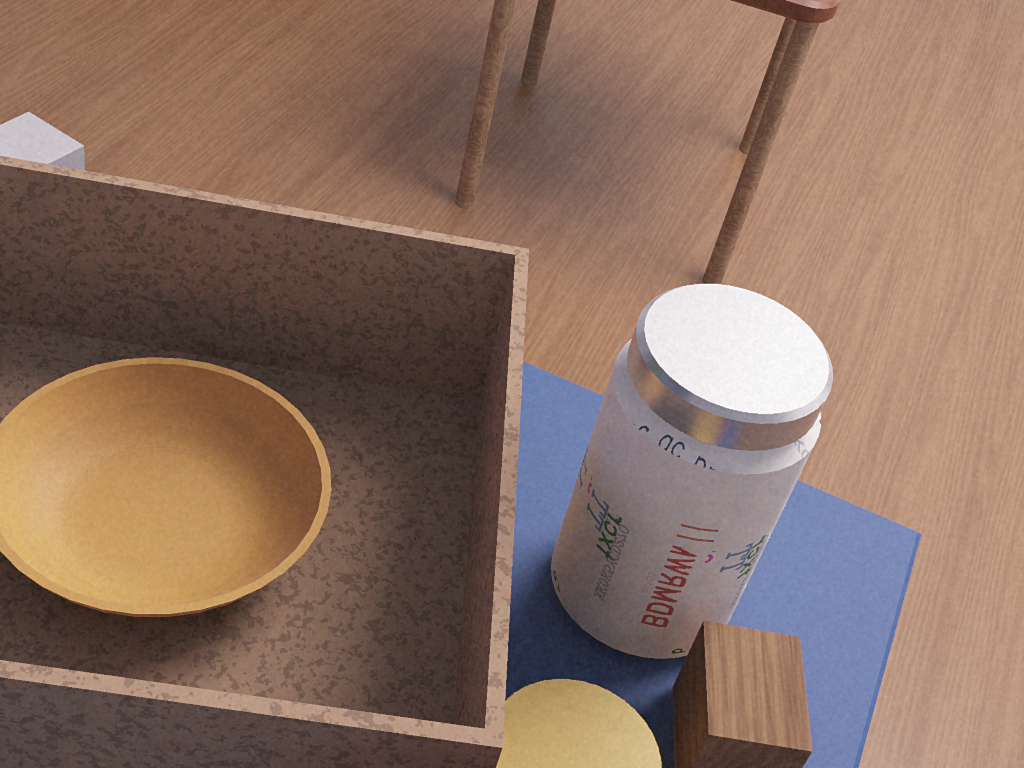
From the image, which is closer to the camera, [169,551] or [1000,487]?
[169,551]

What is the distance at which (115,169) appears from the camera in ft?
6.448

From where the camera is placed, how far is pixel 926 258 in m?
2.185

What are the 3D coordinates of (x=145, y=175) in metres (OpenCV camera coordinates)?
(-0.515, -0.293, 1.968)

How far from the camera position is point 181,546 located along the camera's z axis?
0.454 m

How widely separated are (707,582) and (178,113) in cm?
180.9

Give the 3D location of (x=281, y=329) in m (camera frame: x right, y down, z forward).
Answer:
(-0.084, -0.020, 0.513)

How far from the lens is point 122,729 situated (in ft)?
1.131

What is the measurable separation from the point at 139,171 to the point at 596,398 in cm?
155.6

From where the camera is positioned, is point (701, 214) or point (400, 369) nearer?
point (400, 369)

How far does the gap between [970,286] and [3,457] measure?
1.922m

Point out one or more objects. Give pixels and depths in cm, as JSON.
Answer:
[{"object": "jar", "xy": [688, 466], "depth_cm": 39.8}]

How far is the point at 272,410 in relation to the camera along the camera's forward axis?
0.481 metres

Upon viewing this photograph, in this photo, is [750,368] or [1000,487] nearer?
[750,368]

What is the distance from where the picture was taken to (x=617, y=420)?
1.352 ft

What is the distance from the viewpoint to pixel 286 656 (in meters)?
0.436

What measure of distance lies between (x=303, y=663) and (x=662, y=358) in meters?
0.148

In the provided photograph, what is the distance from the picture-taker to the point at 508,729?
39.2 centimetres
